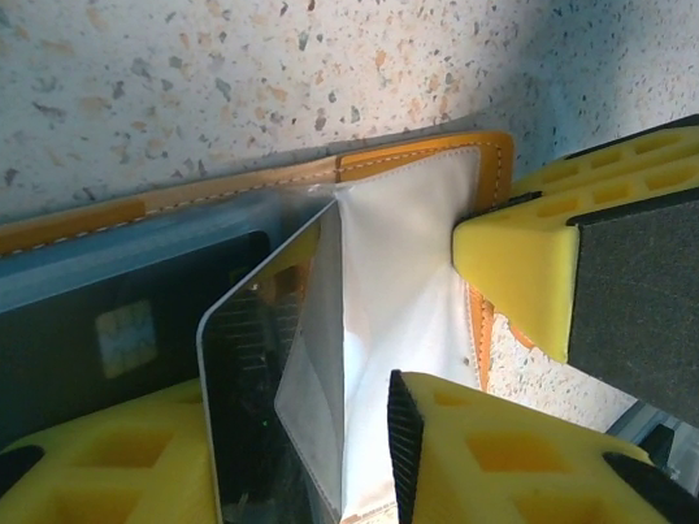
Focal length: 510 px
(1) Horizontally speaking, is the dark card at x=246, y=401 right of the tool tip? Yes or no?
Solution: No
